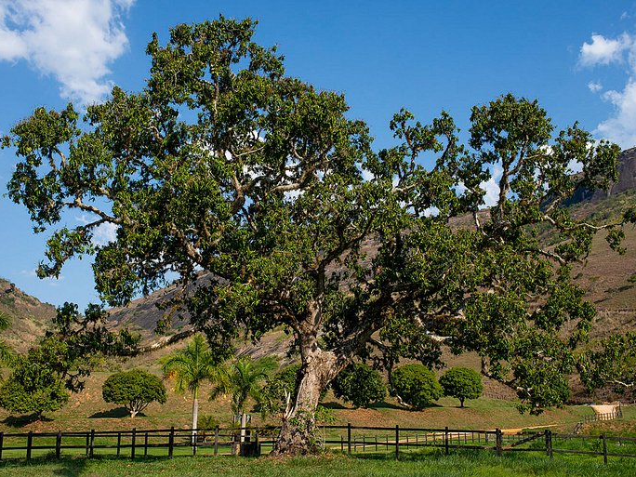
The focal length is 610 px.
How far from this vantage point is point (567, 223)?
26418 mm

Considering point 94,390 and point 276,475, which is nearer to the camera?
point 276,475

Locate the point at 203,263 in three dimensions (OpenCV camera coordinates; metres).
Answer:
(-4.89, 1.07, 25.83)

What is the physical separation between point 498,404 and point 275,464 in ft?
179

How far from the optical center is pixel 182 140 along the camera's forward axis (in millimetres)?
26872

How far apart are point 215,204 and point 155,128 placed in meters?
5.43

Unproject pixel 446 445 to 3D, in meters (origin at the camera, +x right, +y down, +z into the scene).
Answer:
(5.68, 9.15, 26.91)

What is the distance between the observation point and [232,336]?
2865cm

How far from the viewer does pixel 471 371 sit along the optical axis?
6774cm

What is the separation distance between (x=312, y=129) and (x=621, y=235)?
1406 centimetres

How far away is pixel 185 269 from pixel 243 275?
347 cm

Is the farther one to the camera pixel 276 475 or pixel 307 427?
pixel 307 427

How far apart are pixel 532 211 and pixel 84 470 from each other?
21469 mm

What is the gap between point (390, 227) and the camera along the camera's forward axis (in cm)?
2484

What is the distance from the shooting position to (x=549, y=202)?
103 feet

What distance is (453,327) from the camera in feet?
86.9

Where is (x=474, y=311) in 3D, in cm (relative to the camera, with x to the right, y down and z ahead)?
(623, 288, 2426)

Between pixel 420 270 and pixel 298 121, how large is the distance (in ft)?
26.0

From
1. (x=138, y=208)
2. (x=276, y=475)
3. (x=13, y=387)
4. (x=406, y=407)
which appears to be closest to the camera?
(x=276, y=475)

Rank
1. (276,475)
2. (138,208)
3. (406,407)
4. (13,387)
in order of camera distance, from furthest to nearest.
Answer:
1. (406,407)
2. (13,387)
3. (138,208)
4. (276,475)

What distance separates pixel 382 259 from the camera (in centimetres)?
2648

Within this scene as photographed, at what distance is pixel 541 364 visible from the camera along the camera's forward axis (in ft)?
81.3
